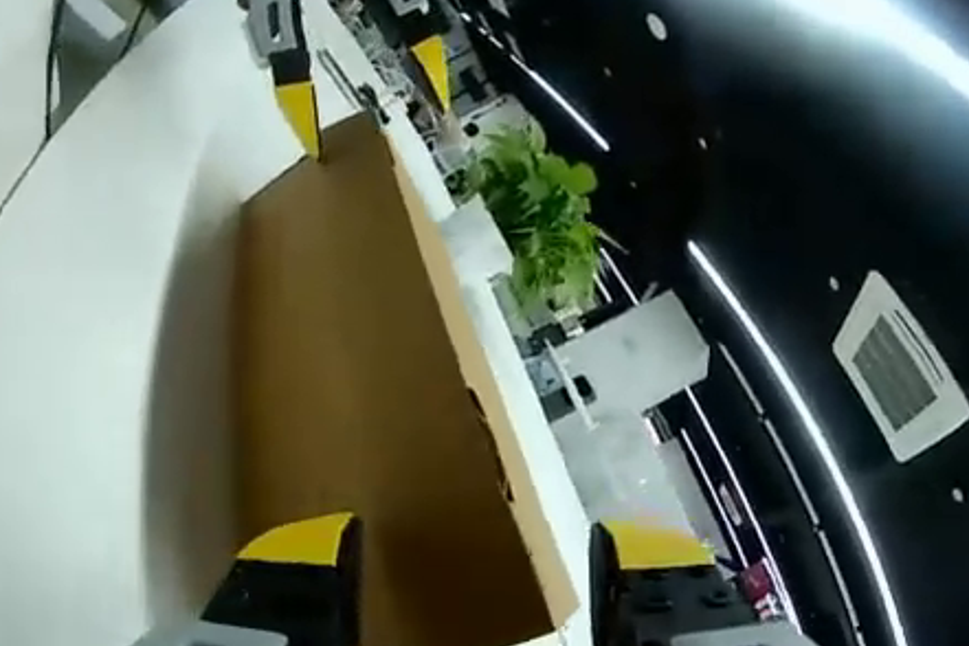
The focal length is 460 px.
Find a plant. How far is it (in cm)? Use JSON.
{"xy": [535, 194], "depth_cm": 78.0}
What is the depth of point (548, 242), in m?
0.82
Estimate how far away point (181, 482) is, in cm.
14.6
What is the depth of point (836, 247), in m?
2.04
